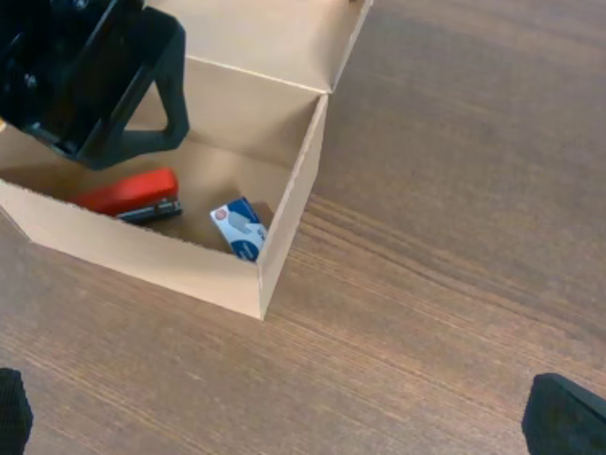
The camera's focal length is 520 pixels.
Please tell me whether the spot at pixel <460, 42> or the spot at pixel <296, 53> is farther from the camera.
The spot at pixel <460, 42> is deeper.
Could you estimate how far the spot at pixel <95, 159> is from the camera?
That's 198 mm.
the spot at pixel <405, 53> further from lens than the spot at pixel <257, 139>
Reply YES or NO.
YES
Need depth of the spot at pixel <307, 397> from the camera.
Roughly 356 mm.
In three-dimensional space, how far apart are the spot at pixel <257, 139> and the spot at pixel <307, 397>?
Just about 199 mm.
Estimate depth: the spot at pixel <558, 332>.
It's 386 mm away.
